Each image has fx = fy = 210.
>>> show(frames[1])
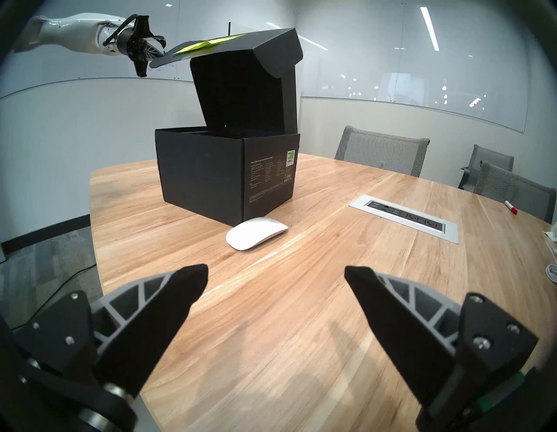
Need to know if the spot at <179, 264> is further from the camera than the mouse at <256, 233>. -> No.
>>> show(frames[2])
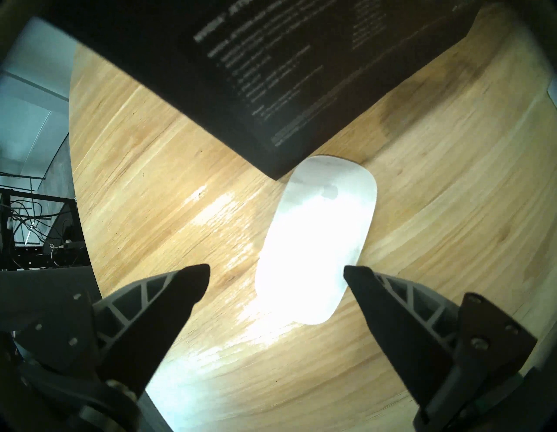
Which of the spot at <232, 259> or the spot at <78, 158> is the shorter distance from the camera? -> The spot at <232, 259> is closer to the camera.
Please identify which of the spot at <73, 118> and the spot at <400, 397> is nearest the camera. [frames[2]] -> The nearer one is the spot at <400, 397>.
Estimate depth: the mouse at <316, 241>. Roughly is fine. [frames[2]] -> Close to 129 mm.
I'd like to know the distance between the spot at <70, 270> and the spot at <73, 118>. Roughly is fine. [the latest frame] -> Straight line: 304 mm.
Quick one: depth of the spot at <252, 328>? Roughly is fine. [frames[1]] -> Somewhere near 201 mm.
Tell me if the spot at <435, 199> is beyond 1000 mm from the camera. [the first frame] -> No.
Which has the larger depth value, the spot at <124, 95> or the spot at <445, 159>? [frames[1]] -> The spot at <445, 159> sits farther back.
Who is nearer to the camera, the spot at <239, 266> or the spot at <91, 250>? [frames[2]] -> Closer: the spot at <239, 266>
